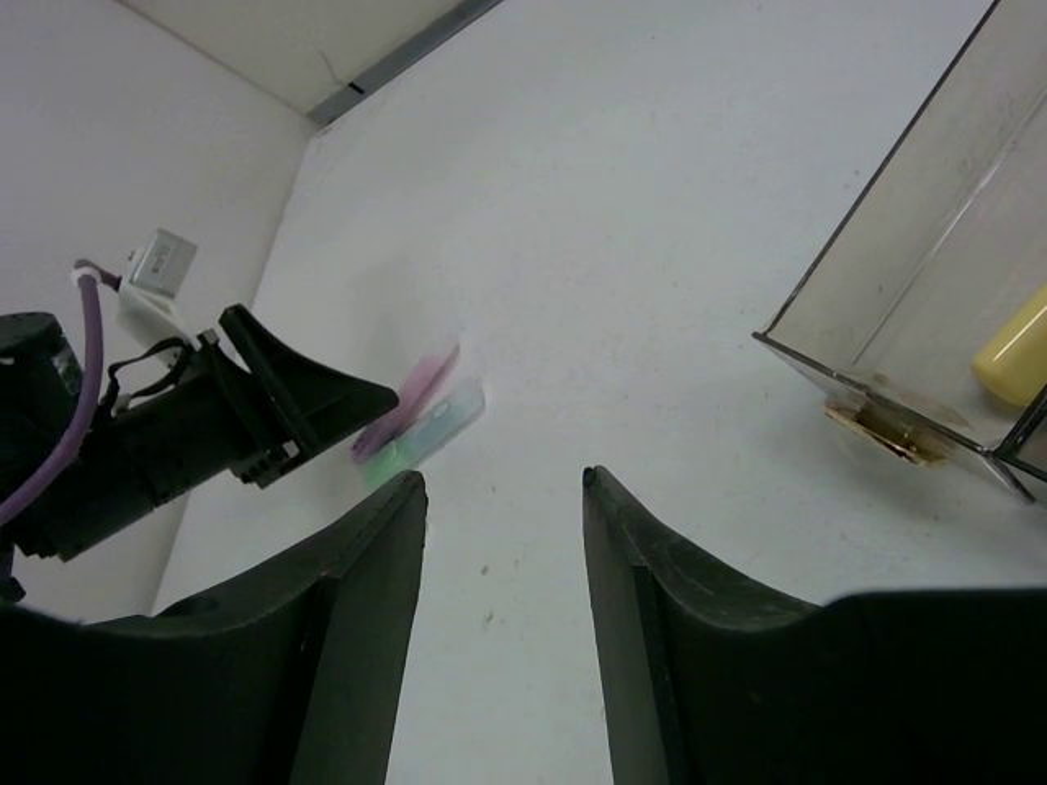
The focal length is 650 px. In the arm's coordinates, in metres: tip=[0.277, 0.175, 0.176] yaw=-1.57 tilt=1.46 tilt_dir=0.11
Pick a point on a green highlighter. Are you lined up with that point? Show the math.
Green highlighter: pixel (463, 404)
Where the gripper would land if lowered straight down: (794, 595)
Gap right in the image ≈ -0.185 m
Gap up in the image ≈ 0.155 m
Image right, in the arm's axes = (cos(yaw), sin(yaw)) = (cos(-1.57), sin(-1.57)) = (0.001, -1.000)
Image up, in the arm's axes = (-sin(yaw), cos(yaw)) = (1.000, 0.001)
Move = gap right × image right + gap up × image up = -0.185 × (0.001, -1.000) + 0.155 × (1.000, 0.001) = (0.155, 0.185) m
New position = tip + move = (0.277, 0.175) + (0.155, 0.185) = (0.432, 0.360) m
Length of the move = √(0.155² + 0.185²) = 0.241 m
Lined up (within 0.02 m)? 0.241 ≥ 0.02, so no
